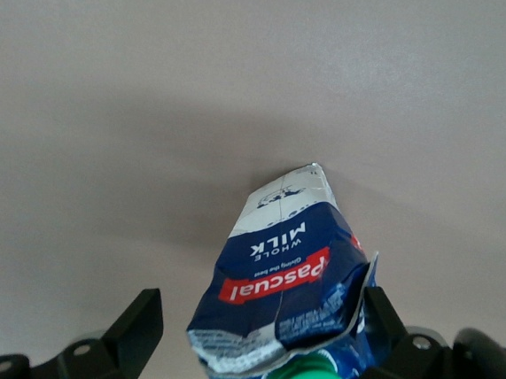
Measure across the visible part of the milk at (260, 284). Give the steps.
True span ≈ 9.3 cm
Endpoints: (189, 324), (353, 234)
Apparent span = √((353 - 189)² + (324 - 234)²) = 187 px
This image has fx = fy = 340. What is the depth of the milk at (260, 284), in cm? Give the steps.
Depth = focal length · true span / apparent span = 340 · 9.3 / 187 = 16.9 cm
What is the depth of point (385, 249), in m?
0.33
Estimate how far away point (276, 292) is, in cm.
15.0
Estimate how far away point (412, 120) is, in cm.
30.4
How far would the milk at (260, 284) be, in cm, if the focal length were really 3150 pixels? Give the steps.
Depth = focal length · true span / apparent span = 3150 · 9.3 / 187 = 156.7 cm
